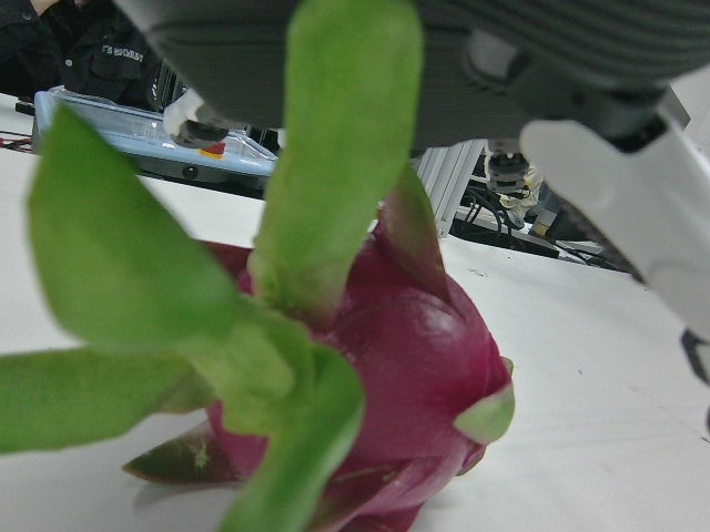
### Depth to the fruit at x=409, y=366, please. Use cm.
That's 14.3 cm.

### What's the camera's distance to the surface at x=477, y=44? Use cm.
Looks like 7.5 cm.

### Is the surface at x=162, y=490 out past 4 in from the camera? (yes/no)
yes

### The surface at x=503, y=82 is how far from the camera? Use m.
I'd estimate 0.078 m.

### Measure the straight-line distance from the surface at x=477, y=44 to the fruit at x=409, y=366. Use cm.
That's roughly 9.2 cm.

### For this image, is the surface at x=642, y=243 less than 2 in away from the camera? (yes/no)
no

